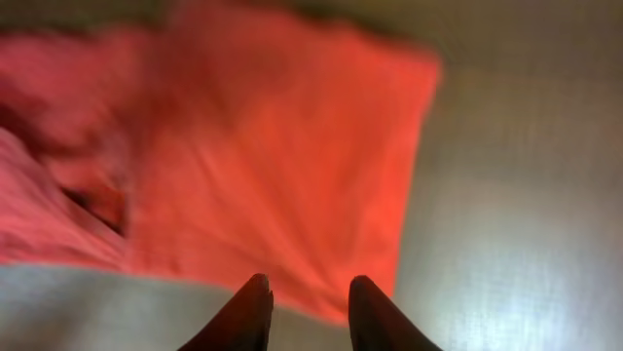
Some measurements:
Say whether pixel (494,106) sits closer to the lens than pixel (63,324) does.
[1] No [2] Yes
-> 2
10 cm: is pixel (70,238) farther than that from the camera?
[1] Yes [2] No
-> 1
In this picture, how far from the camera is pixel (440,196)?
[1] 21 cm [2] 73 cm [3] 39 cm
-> 1
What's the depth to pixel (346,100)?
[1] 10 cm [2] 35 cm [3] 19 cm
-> 3
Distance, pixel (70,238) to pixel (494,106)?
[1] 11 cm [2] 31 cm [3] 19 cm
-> 2
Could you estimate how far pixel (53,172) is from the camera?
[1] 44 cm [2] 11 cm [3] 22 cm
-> 3
